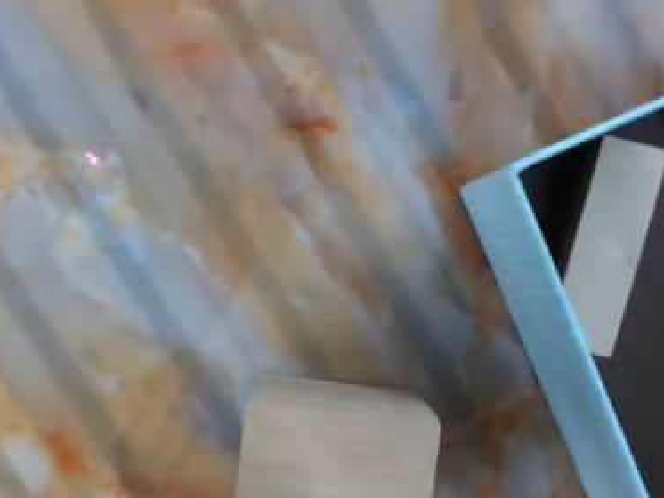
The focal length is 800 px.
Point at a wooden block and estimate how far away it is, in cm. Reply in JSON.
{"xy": [339, 466], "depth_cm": 24.2}
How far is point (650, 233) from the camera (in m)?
0.297
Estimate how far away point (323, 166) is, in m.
0.293
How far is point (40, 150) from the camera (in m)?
0.289
